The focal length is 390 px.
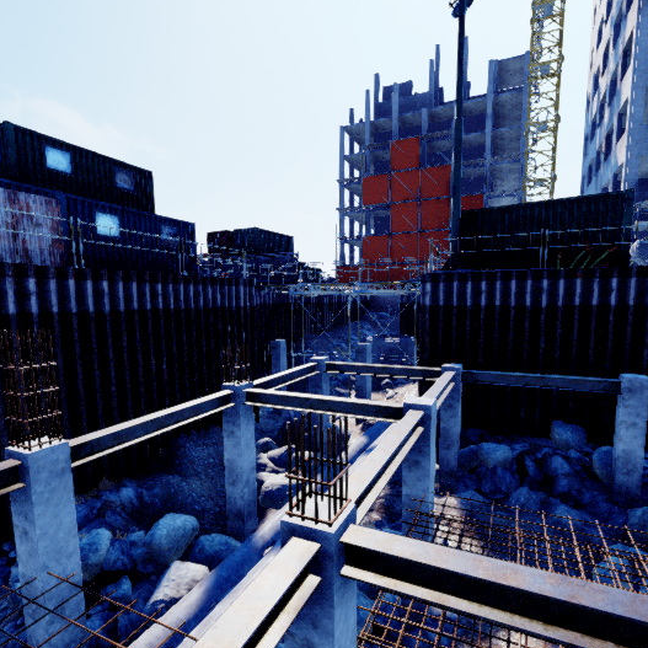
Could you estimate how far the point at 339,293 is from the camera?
25.5 metres

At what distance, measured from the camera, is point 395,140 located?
5342 centimetres

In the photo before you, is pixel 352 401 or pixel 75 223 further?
pixel 75 223

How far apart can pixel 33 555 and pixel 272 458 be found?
9386mm

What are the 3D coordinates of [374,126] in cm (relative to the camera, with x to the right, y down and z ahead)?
(732, -2814, 5810)

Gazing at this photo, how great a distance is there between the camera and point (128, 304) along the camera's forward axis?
12.9 metres

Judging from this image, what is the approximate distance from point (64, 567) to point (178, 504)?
18.9 feet

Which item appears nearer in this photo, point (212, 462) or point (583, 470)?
point (583, 470)

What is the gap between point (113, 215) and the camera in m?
15.1

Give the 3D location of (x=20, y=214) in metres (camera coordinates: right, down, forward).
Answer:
(-9.11, -3.25, 12.31)

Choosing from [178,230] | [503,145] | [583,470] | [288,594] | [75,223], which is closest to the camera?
[288,594]

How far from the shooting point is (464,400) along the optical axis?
49.1 feet

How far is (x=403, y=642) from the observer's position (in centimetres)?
821

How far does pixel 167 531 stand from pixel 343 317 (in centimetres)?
3083

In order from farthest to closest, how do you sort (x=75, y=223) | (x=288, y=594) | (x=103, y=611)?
(x=75, y=223) → (x=103, y=611) → (x=288, y=594)

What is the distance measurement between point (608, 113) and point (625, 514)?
109ft

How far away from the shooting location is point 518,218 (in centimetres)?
1525

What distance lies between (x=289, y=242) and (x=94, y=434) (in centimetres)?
3360

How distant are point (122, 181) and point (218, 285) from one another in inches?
271

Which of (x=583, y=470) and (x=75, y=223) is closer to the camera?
(x=583, y=470)

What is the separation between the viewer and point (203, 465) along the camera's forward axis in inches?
559

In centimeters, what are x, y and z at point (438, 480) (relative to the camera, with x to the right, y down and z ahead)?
(404, 551, 1342)

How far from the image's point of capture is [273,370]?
21.8 meters
